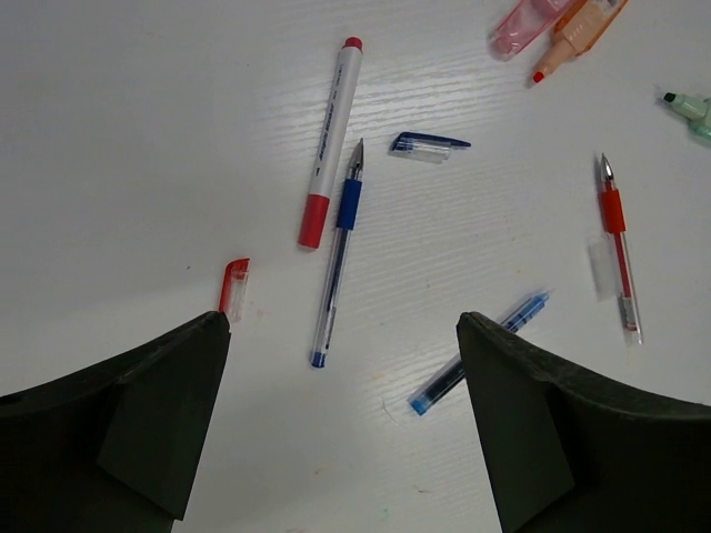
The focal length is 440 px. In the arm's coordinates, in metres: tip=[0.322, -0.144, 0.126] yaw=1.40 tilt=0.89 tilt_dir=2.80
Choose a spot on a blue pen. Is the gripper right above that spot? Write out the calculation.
Blue pen: at (351, 185)
Going straight down, the gripper lands at: (311, 296)
Gap right in the image: about 0.022 m
Gap up in the image: about 0.065 m
Image right, in the arm's axes = (cos(yaw), sin(yaw)) = (cos(1.40), sin(1.40)) = (0.170, 0.985)
Image up, in the arm's axes = (-sin(yaw), cos(yaw)) = (-0.985, 0.170)
Move = gap right * image right + gap up * image up = 0.022 * (0.170, 0.985) + 0.065 * (-0.985, 0.170) = (-0.060, 0.033) m
Target = tip + move = (0.322, -0.144) + (-0.060, 0.033) = (0.262, -0.111) m
Distance to move = sqrt((-0.060)^2 + 0.033^2) = 0.068 m
Lined up (within 0.02 m)? 0.068 >= 0.02, so no
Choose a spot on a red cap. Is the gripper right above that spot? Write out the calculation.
Red cap: at (317, 204)
Going straight down, the gripper lands at: (311, 296)
Gap right in the image: about 0.003 m
Gap up in the image: about 0.053 m
Image right, in the arm's axes = (cos(yaw), sin(yaw)) = (cos(1.40), sin(1.40)) = (0.170, 0.985)
Image up, in the arm's axes = (-sin(yaw), cos(yaw)) = (-0.985, 0.170)
Move = gap right * image right + gap up * image up = 0.003 * (0.170, 0.985) + 0.053 * (-0.985, 0.170) = (-0.052, 0.012) m
Target = tip + move = (0.322, -0.144) + (-0.052, 0.012) = (0.270, -0.132) m
Distance to move = sqrt((-0.052)^2 + 0.012^2) = 0.053 m
Lined up (within 0.02 m)? 0.053 >= 0.02, so no
